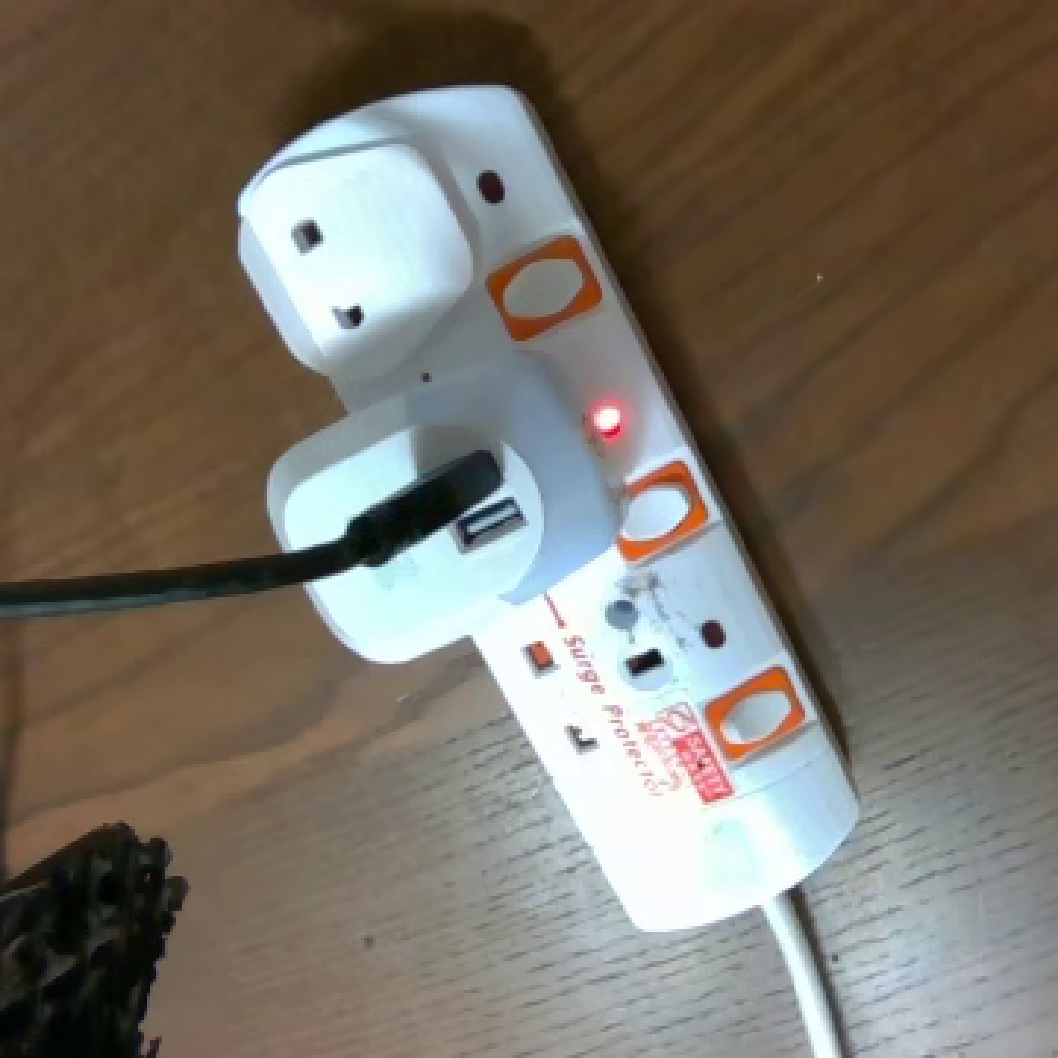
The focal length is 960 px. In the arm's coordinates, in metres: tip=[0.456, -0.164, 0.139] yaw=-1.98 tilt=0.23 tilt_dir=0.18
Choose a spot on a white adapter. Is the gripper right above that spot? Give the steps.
White adapter: at (380, 603)
Going straight down, the gripper lands at: (671, 550)
Error right in the picture ≈ -0.056 m
Error up in the picture ≈ -0.005 m
Picture right, in the arm's axes = (cos(yaw), sin(yaw)) = (cos(-1.98), sin(-1.98)) = (-0.398, -0.917)
Picture up, in the arm's axes = (-sin(yaw), cos(yaw)) = (0.917, -0.398)
Move = error right × picture right + error up × picture up = -0.056 × (-0.398, -0.917) + (-0.005) × (0.917, -0.398) = (0.018, 0.053) m
New position = tip + move = (0.456, -0.164) + (0.018, 0.053) = (0.474, -0.111) m
Length of the move = √(0.018² + 0.053²) = 0.056 m
Lined up (within 0.02 m)? 0.056 ≥ 0.02, so no
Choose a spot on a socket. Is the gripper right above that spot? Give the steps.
Socket: at (677, 662)
Going straight down, the gripper lands at: (671, 550)
Error right in the picture ≈ 0.002 m
Error up in the picture ≈ -0.027 m
Picture right, in the arm's axes = (cos(yaw), sin(yaw)) = (cos(-1.98), sin(-1.98)) = (-0.398, -0.917)
Picture up, in the arm's axes = (-sin(yaw), cos(yaw)) = (0.917, -0.398)
Move = error right × picture right + error up × picture up = 0.002 × (-0.398, -0.917) + (-0.027) × (0.917, -0.398) = (-0.026, 0.009) m
New position = tip + move = (0.456, -0.164) + (-0.026, 0.009) = (0.430, -0.155) m
Length of the move = √((-0.026)² + 0.009²) = 0.028 m
Lined up (within 0.02 m)? 0.028 ≥ 0.02, so no
